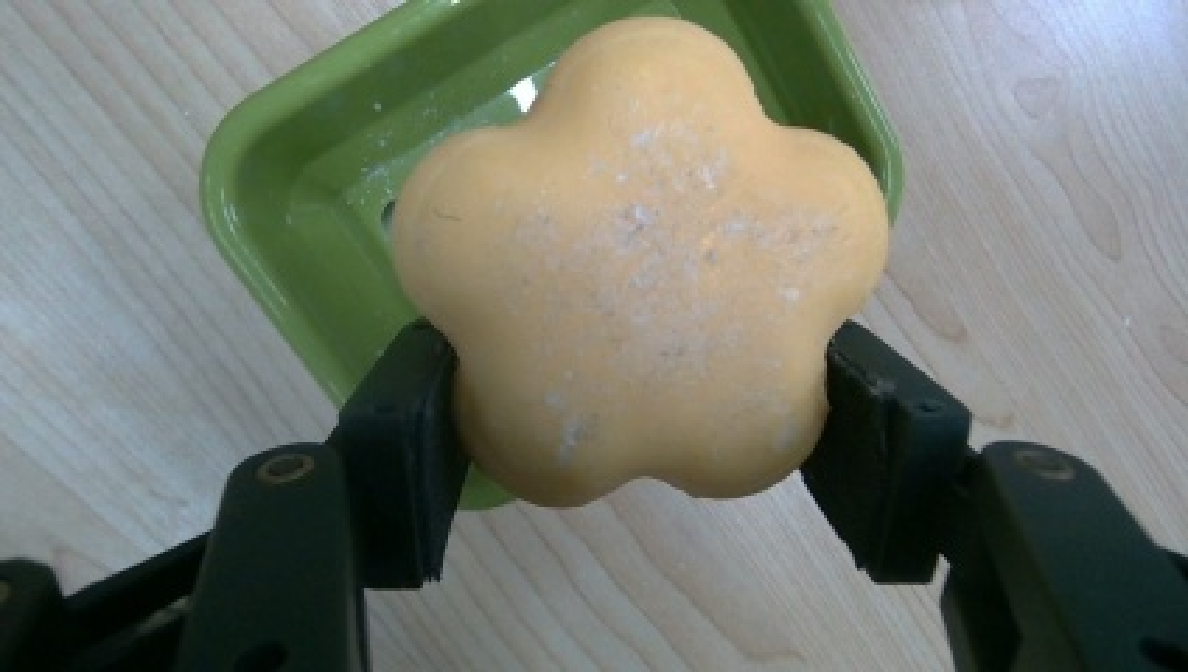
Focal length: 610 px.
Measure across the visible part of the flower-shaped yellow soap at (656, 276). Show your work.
Actual size ≈ 5.8 cm
Edges: (461, 424), (835, 143)
Apparent size = √((835 - 461)² + (424 - 143)²) = 468 px
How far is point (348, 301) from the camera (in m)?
0.120
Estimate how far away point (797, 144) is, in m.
0.071
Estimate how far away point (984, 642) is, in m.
0.063
